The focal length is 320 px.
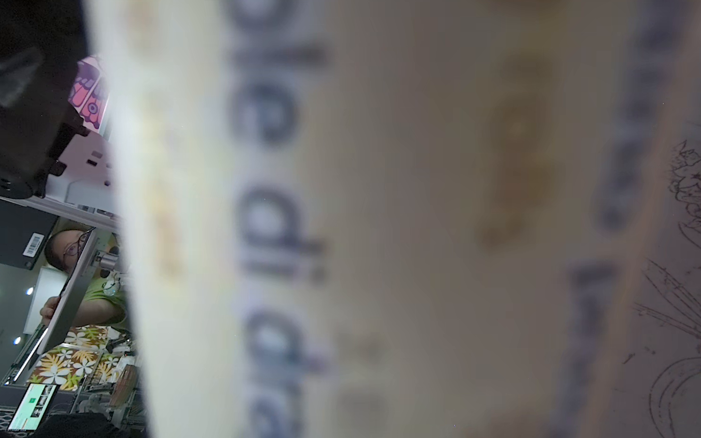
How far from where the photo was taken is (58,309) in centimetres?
77.9

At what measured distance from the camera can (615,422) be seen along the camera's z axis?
0.570 ft

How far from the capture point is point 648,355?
0.565ft

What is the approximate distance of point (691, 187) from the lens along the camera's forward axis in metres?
0.181

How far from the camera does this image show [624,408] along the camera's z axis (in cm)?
17.3

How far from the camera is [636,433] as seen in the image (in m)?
0.166

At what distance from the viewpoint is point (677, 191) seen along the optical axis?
185 millimetres

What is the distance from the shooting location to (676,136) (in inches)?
7.64

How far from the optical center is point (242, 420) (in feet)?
0.204
